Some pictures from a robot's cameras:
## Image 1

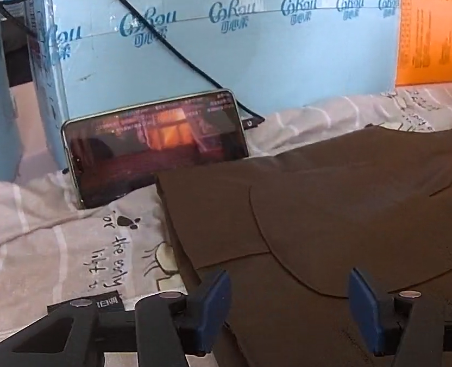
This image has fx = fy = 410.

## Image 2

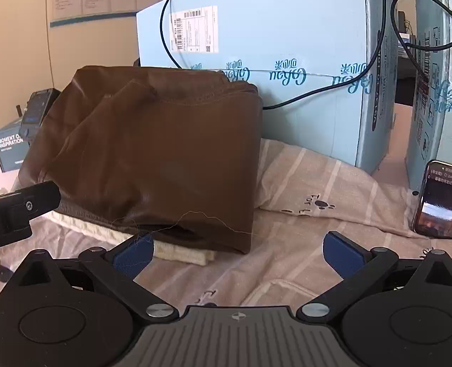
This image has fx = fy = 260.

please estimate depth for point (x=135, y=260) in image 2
Maybe 10.7 centimeters.

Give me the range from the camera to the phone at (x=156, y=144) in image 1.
I'd say 34.7 centimeters.

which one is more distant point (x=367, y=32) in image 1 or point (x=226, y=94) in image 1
Point (x=367, y=32) in image 1 is the more distant one.

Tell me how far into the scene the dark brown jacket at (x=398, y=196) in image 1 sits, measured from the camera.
The depth is 27.3 centimeters.

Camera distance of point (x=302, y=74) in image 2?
That's 28.1 centimeters.

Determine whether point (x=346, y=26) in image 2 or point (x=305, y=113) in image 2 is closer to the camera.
Point (x=346, y=26) in image 2 is nearer the lens.

